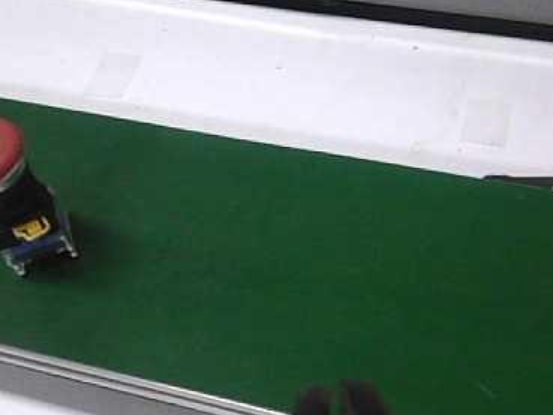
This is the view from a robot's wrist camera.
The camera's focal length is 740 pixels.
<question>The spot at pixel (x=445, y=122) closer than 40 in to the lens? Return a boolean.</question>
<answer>True</answer>
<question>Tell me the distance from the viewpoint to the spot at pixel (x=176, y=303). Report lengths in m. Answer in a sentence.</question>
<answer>Along the camera's viewing axis, the spot at pixel (x=176, y=303) is 0.354 m out.</answer>
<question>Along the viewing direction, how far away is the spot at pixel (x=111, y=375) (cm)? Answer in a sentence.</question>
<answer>Looking through the camera, the spot at pixel (x=111, y=375) is about 33.8 cm away.</answer>
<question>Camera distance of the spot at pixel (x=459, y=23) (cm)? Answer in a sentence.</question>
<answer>Relative to the camera, the spot at pixel (x=459, y=23) sits at a depth of 54.9 cm.</answer>
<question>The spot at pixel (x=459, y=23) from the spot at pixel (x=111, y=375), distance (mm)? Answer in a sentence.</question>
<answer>From the spot at pixel (x=459, y=23) to the spot at pixel (x=111, y=375) it is 366 mm.</answer>
